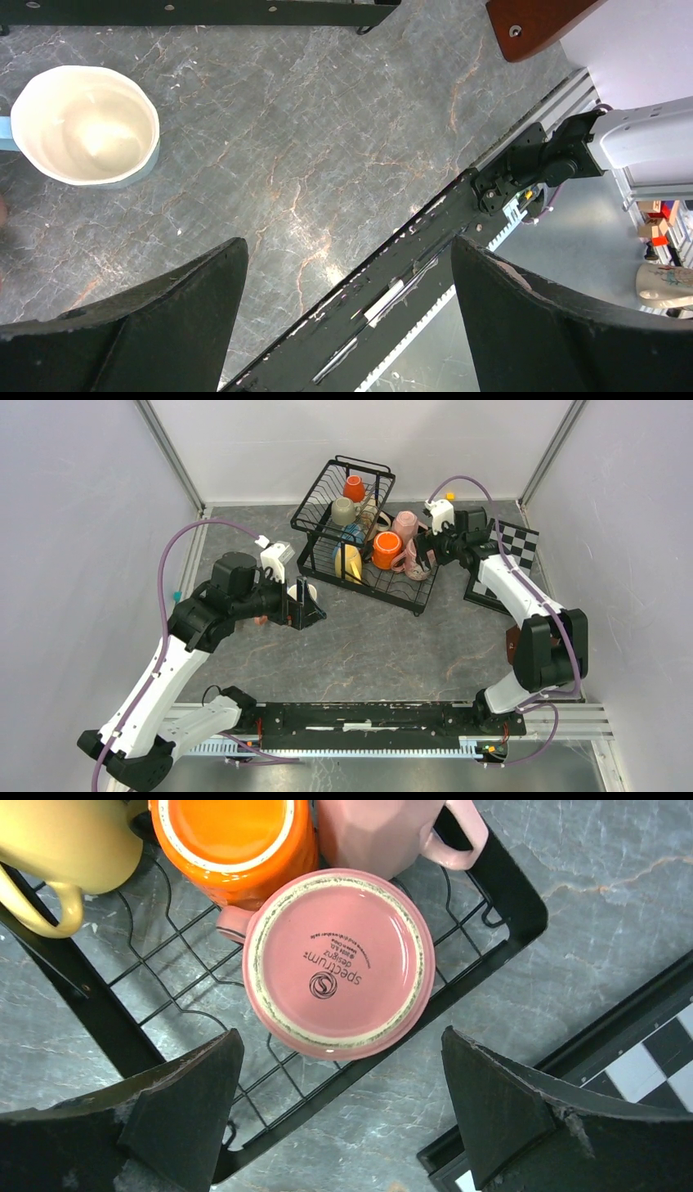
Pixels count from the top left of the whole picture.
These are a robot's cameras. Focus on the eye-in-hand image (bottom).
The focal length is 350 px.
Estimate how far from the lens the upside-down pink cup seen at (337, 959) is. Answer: 16.0 centimeters
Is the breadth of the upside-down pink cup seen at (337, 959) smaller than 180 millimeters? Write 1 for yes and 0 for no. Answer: 1
